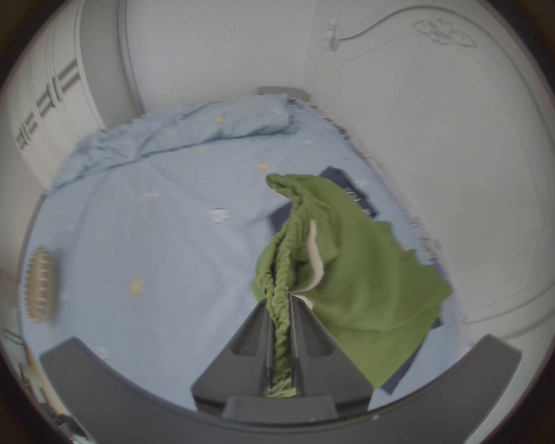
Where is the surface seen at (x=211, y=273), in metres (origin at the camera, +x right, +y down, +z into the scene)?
(-0.117, 0.092, 0.251)

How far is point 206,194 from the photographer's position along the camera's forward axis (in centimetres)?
34.3

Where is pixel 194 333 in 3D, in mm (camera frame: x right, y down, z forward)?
(-135, 183, 193)

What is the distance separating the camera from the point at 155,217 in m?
0.297

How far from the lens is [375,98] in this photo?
15.33 inches

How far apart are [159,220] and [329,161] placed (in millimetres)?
515

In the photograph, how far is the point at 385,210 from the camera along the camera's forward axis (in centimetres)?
36.9

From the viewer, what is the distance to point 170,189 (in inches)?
13.52

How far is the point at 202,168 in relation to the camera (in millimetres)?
393

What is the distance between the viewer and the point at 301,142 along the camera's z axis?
1.671 feet

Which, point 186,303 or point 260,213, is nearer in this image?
point 186,303

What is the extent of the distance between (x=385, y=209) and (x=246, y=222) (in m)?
0.384

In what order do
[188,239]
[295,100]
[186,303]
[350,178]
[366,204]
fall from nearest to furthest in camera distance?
[186,303] → [188,239] → [366,204] → [350,178] → [295,100]

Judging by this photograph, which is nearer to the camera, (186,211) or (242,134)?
(186,211)

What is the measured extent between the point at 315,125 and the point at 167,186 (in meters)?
0.640

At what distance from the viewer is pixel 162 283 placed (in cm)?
22.9

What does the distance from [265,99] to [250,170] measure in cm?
43.3

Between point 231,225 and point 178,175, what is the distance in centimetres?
24.1

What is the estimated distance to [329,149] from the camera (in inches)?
19.75

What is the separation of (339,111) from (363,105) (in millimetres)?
181

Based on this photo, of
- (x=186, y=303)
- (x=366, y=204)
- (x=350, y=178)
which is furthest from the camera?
(x=350, y=178)

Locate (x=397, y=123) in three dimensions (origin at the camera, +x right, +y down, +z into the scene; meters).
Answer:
(0.394, -0.323, 0.347)

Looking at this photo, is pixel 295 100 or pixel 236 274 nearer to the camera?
pixel 236 274
